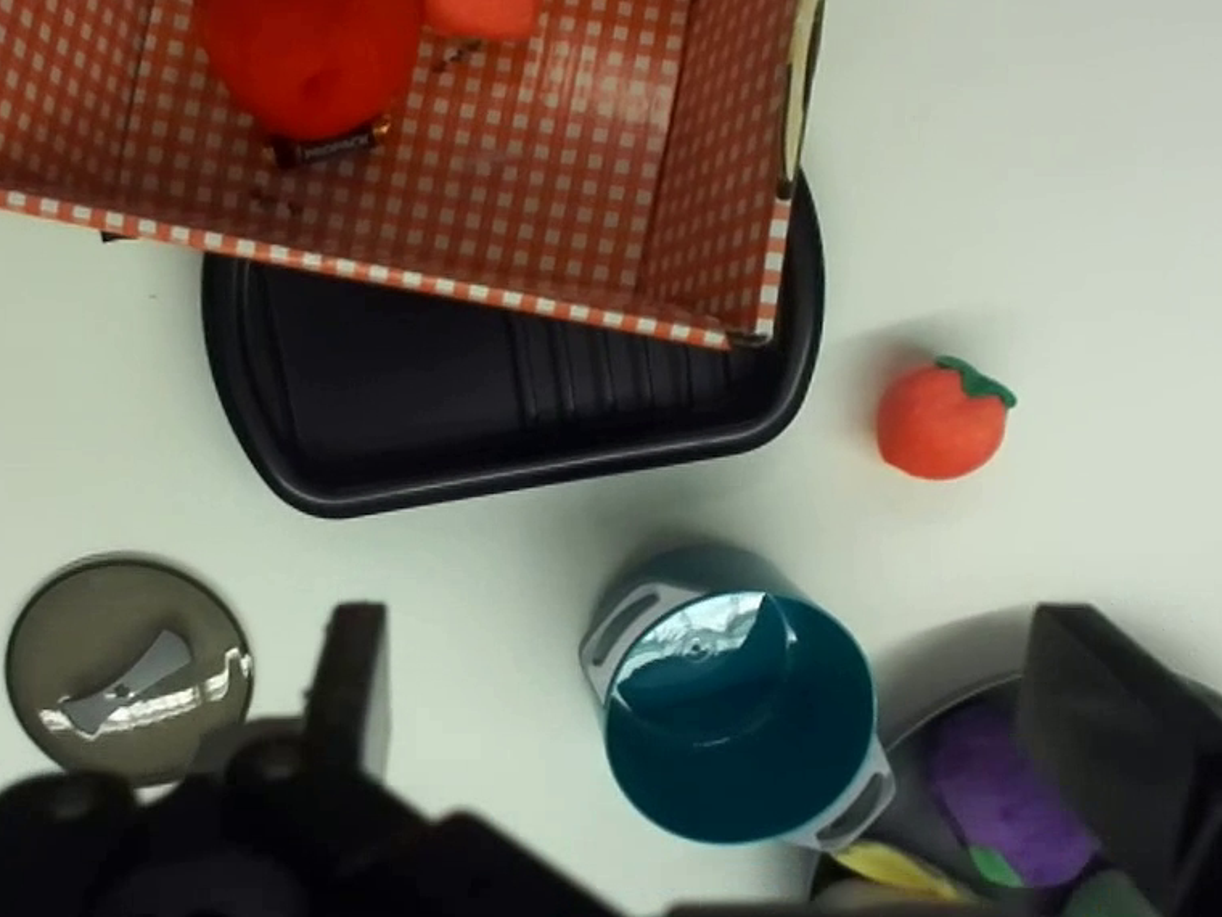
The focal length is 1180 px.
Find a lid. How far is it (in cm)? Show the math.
Pixel: (127, 663)
Edge pixels: (40, 749), (208, 590)
Apparent span = sqrt((208 - 40)^2 + (749 - 590)^2) = 231 px
Actual span ≈ 11.3 cm
Distance = focal length * actual span / apparent span = 1180 * 11.3 / 231 = 57.7 cm
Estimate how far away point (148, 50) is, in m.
0.468
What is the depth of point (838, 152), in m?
0.510
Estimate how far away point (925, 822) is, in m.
0.580
